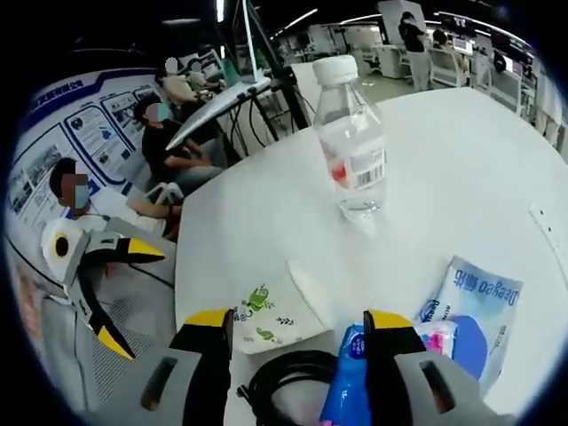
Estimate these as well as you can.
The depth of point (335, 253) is 205 millimeters.
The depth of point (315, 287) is 190 millimeters.
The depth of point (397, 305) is 148 millimeters.
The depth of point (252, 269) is 228 millimeters.
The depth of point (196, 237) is 308 millimeters.
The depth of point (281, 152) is 376 millimeters.
